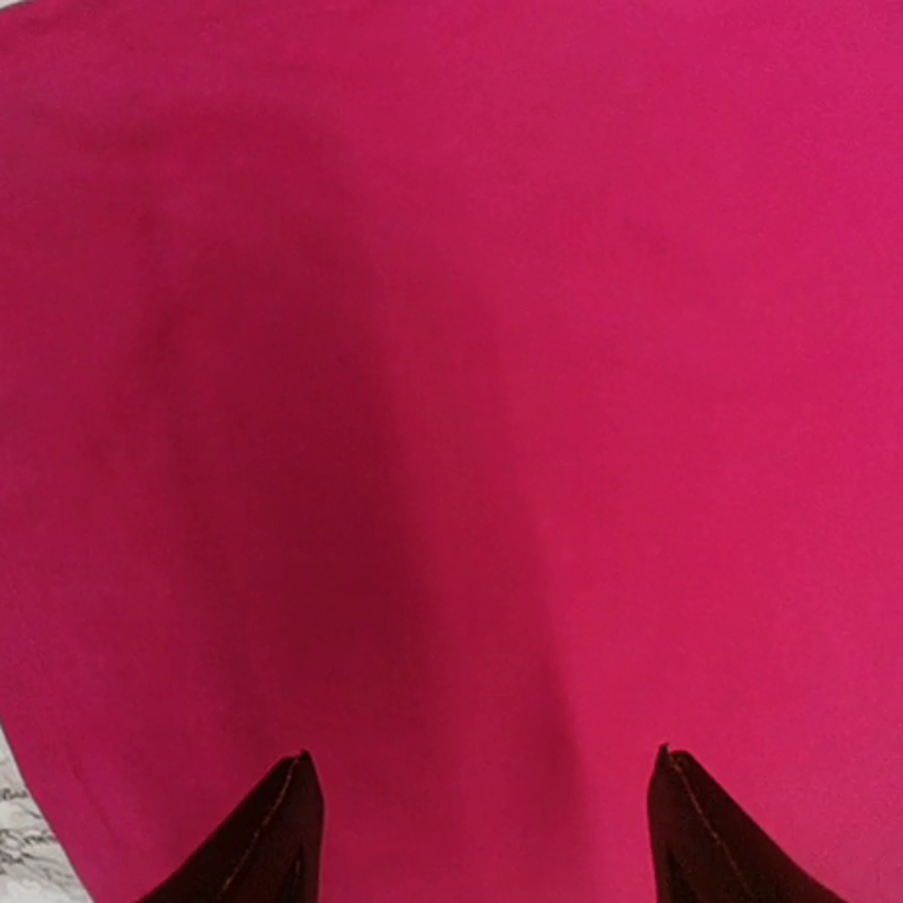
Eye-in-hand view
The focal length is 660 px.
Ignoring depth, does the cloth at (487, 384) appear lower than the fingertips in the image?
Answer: No.
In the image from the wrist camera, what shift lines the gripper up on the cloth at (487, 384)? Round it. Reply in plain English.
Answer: About 0 cm to the right and 4 cm up.
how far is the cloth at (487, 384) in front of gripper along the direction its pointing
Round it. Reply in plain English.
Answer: About 8 cm, forward only.
